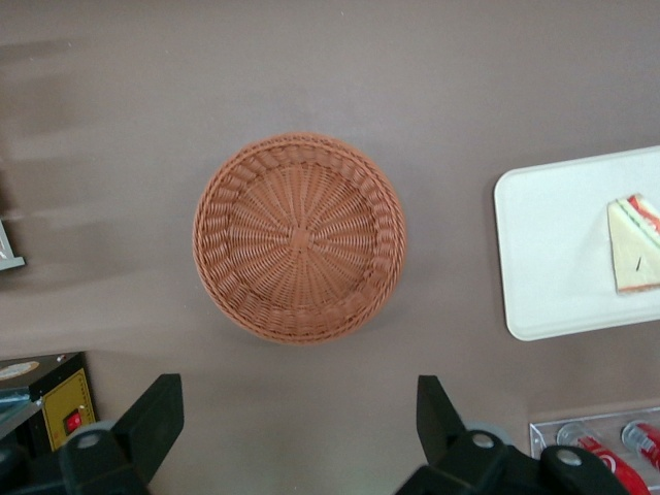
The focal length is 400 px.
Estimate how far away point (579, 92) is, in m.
0.579
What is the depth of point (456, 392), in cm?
64.3
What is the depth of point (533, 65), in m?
0.572
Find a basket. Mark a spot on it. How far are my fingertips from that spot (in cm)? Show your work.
Where the fingertips would meet: at (303, 381), depth ≈ 16.3 cm
Basket: at (299, 236), depth ≈ 59.0 cm
Ahead = object depth - fingertip depth = 59.0 - 16.3 = 42.7 cm
Right of the fingertips ≈ -3.7 cm
Down from the fingertips ≈ -7.6 cm
Straight-line distance = √(ahead² + right² + down²) = √(42.7² + (-3.7)² + (-7.6)²) = 43.5 cm
